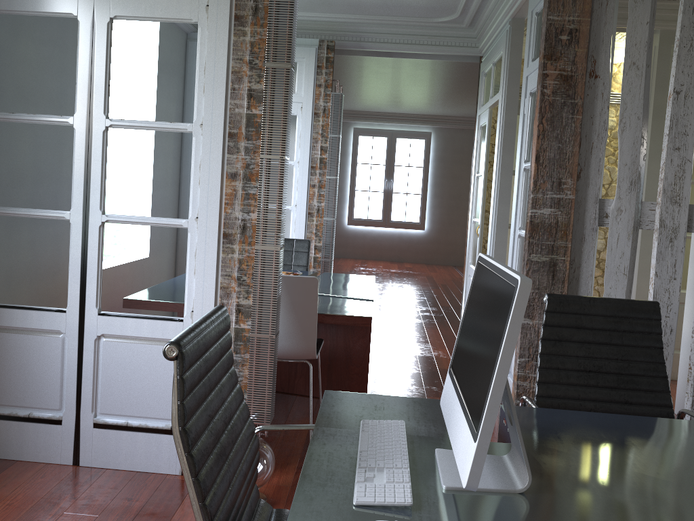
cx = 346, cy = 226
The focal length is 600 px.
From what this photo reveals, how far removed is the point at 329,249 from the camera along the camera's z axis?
19.1 ft

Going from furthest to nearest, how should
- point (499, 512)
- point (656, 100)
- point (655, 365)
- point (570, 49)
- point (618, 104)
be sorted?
point (618, 104) > point (656, 100) > point (570, 49) > point (655, 365) > point (499, 512)

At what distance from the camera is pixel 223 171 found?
2689 mm

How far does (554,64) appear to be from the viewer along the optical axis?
247 cm

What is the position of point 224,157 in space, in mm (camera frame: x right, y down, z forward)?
(-547, -309, 2685)

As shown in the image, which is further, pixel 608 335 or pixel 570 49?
pixel 570 49

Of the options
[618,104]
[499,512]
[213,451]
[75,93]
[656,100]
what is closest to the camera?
[499,512]

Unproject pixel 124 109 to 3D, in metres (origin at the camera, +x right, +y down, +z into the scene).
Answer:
(-1.01, -0.53, 2.71)

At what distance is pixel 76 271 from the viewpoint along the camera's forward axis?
2.75 metres

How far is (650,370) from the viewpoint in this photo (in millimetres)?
2179

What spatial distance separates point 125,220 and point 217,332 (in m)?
1.43

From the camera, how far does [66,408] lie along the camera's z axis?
2.79 m

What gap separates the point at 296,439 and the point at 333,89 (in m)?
7.34

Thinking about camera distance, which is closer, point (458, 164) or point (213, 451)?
point (213, 451)

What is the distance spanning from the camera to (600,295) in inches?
237

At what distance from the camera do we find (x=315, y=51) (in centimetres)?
570

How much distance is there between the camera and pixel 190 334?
4.33 ft

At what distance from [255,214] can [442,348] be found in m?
3.27

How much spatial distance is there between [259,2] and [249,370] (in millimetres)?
1621

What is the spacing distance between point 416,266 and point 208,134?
9366 millimetres

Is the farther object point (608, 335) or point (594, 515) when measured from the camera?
point (608, 335)

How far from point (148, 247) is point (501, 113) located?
3079 millimetres

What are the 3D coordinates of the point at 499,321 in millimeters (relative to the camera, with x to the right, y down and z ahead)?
(300, 186, 1183)
